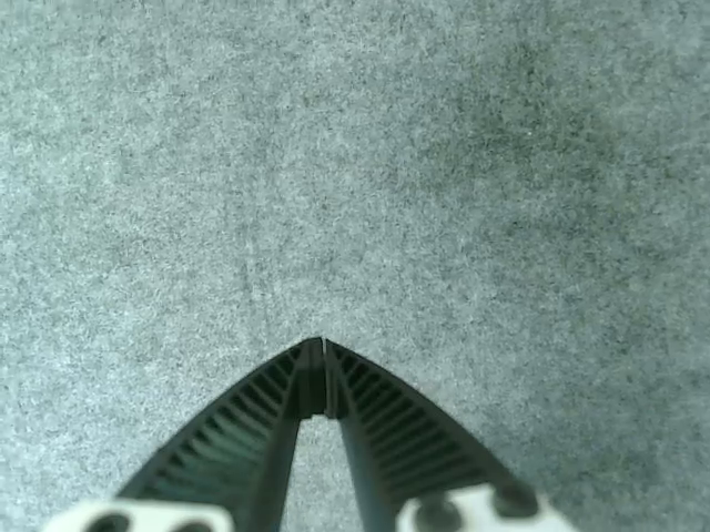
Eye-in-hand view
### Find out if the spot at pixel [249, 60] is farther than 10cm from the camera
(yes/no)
Yes.

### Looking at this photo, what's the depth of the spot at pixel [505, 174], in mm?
240mm.

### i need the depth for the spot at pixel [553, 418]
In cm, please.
24.9cm.

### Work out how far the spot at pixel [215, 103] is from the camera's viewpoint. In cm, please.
24.9cm.

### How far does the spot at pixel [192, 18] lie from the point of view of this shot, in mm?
246mm.

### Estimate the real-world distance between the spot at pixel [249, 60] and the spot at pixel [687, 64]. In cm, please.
20.4cm.

